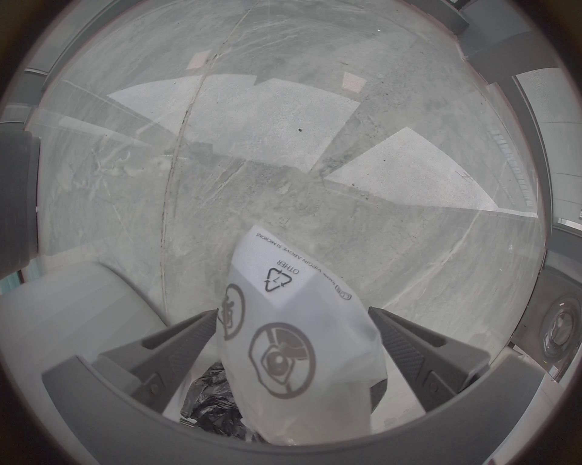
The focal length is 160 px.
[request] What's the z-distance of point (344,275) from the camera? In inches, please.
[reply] 4.4 inches
